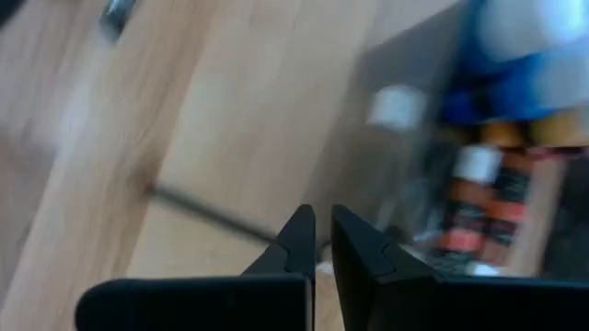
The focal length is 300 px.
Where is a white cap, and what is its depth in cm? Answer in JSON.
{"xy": [479, 157], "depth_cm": 18.2}
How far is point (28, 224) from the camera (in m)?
0.132
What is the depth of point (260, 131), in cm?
16.9
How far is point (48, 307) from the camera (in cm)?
13.6
